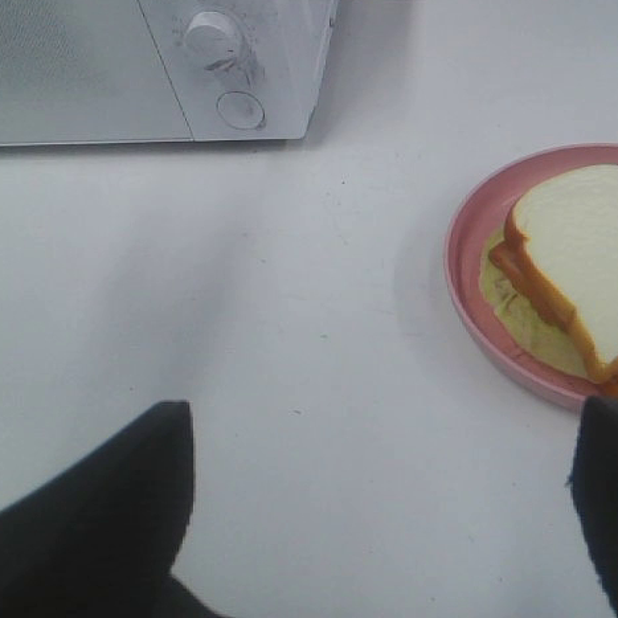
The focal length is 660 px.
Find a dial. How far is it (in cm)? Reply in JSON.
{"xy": [212, 37], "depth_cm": 44.4}
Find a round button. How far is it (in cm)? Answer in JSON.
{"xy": [240, 110], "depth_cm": 51.0}
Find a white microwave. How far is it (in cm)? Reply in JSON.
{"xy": [80, 62], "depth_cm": 48.6}
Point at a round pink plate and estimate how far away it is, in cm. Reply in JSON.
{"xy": [477, 234], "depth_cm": 44.7}
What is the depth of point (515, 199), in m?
0.46
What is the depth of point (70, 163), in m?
0.56
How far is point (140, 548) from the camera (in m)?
0.10
